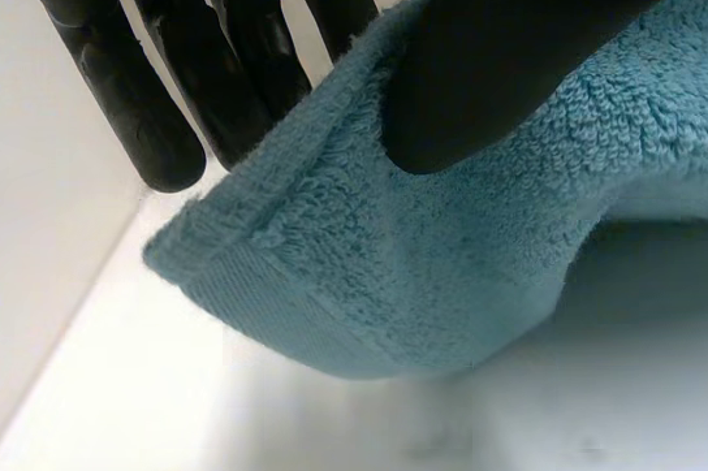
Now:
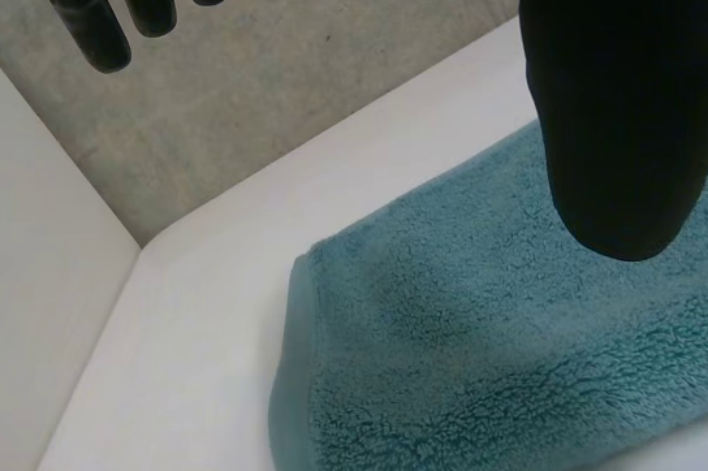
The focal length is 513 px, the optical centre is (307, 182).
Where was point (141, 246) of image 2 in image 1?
[148, 190]
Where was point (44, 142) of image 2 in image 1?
[75, 80]
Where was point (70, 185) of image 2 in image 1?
[94, 123]
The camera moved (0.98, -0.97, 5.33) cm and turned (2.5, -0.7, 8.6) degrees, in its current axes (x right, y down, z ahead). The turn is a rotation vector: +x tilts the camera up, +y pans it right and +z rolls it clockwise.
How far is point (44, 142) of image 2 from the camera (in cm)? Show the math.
Match in image 1: (75, 80)
Lens distortion: small
Corrected for the turn = (75, 80) rotated by (-2.5, 0.7, -8.6) degrees = (73, 138)
Disparity in x = 73 - 44 = 29 px
Pixels from centre = 73 - 307 = -234 px
Depth = (focal length * move right - pixels from centre * move ahead) / disparity = (513 * 0.98 - (-234) * 5.33) / 29 = (502.74 - (-1247.22)) / 29 = 1749.96 / 29 = 60.3 cm
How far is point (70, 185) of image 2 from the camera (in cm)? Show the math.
Match in image 1: (94, 123)
Lens distortion: small
Corrected for the turn = (94, 123) rotated by (-2.5, 0.7, -8.6) degrees = (97, 177)
Disparity in x = 97 - 70 = 27 px
Pixels from centre = 97 - 307 = -210 px
Depth = (focal length * move right - pixels from centre * move ahead) / disparity = (513 * 0.98 - (-210) * 5.33) / 27 = (502.74 - (-1119.3)) / 27 = 1622.04 / 27 = 60.1 cm
